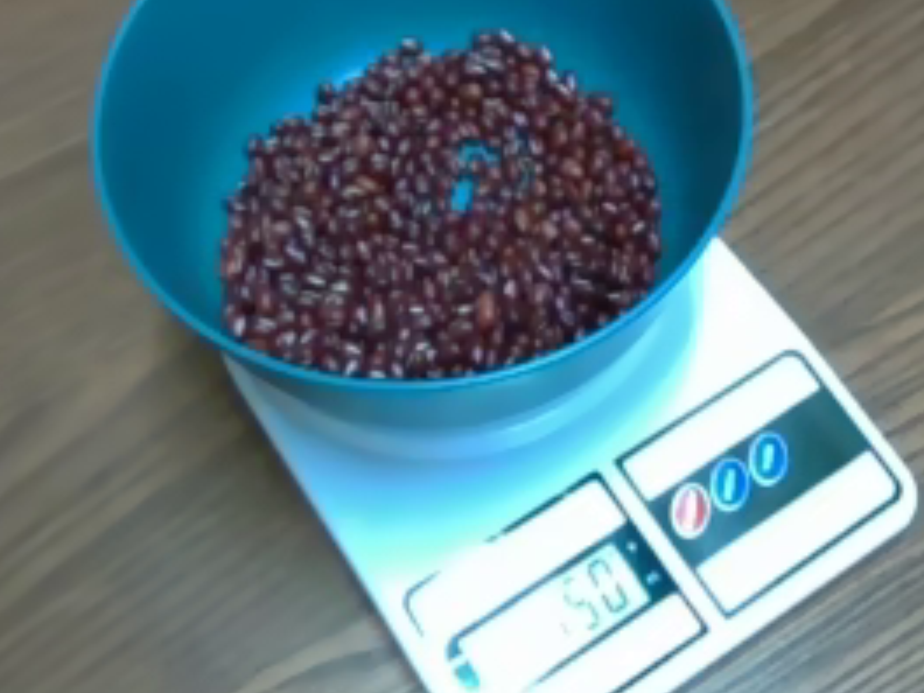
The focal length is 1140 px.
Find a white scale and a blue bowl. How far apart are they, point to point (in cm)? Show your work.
White scale: pixel (764, 474), depth ~ 33.6 cm
Blue bowl: pixel (425, 141), depth ~ 35.3 cm
Gap in the image plane ~ 14.4 cm
Depth gap = 35.3 - 33.6 = 1.7 cm
Total distance = sqrt(gap in the image plane**2 + depth gap**2) = sqrt(14.4**2 + 1.7**2) = 14.5 cm
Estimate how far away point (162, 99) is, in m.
0.314
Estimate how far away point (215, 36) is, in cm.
32.7
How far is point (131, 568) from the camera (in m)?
0.346
